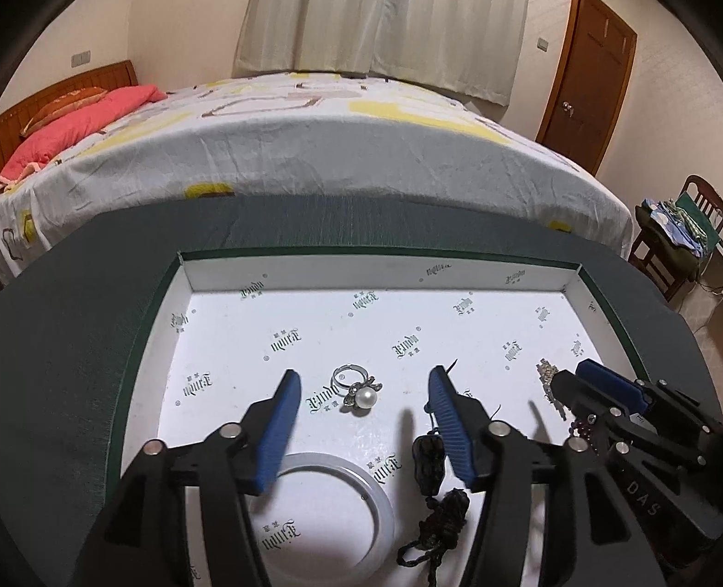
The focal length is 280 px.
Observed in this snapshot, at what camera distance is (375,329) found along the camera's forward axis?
0.174 m

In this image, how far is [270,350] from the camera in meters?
0.155

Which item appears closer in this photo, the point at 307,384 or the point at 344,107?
the point at 307,384

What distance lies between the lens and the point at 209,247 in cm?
24.1

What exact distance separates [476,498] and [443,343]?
0.098 metres

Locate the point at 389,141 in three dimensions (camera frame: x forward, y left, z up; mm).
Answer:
(328, -36, 198)

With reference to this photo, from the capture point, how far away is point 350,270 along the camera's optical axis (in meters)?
0.184

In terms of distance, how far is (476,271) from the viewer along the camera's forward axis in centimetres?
19.7

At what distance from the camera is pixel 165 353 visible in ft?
0.440

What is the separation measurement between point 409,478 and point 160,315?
0.161 metres

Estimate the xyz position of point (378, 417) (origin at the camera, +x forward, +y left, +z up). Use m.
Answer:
(0.135, -0.009, -0.064)

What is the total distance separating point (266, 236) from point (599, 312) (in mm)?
320

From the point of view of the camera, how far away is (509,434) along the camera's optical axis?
0.068 meters

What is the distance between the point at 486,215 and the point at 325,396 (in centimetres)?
33.0

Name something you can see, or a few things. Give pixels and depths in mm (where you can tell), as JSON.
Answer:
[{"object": "dark counter", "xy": [72, 327]}, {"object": "pearl ring", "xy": [359, 395]}, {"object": "bed", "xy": [343, 148], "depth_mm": 329}, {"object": "tray", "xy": [150, 327], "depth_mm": 123}, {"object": "dark tassel charm", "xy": [430, 464], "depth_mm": 109}, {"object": "brooch", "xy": [548, 373]}]

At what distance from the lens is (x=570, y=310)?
20.9 centimetres

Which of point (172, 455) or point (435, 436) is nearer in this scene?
point (172, 455)

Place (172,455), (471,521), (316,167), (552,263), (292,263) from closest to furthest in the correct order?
(172,455) < (471,521) < (292,263) < (552,263) < (316,167)
